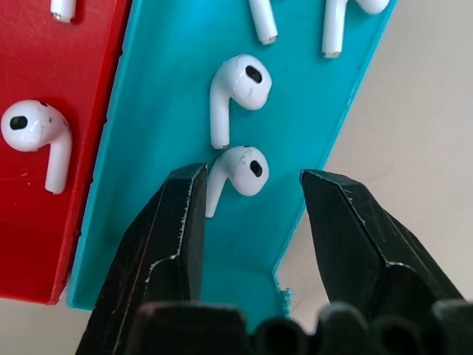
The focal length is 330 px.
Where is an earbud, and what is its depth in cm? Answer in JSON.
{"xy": [32, 124], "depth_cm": 9.0}
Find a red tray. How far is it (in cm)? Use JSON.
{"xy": [28, 56], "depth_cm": 9.5}
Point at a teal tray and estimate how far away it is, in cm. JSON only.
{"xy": [189, 21], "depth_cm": 9.4}
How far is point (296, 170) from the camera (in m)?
0.113
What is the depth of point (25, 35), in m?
0.093
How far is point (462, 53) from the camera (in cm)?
10.6
